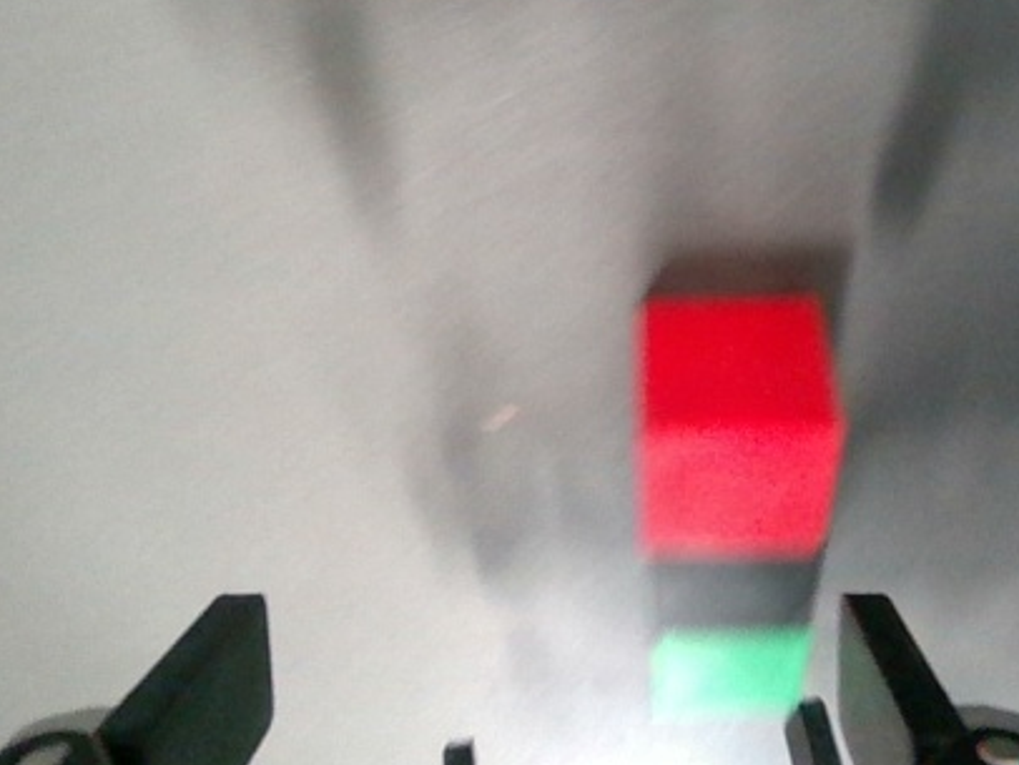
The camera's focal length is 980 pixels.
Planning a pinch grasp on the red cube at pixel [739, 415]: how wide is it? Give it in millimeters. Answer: About 34 mm, judging by the image.
